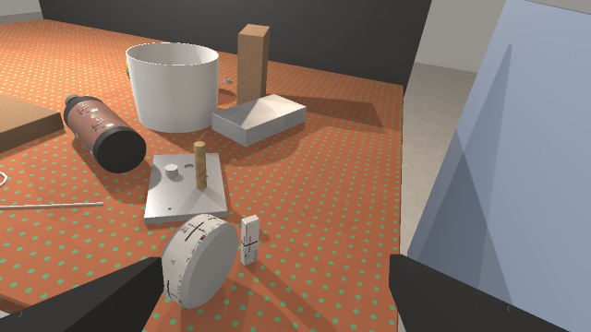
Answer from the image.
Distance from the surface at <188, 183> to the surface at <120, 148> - 112 millimeters
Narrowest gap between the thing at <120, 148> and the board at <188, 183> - 13 millimeters
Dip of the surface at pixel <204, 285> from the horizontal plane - 90°
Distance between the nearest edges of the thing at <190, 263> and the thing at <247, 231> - 7 millimeters
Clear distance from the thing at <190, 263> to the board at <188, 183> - 73 millimeters
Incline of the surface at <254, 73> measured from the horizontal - 90°
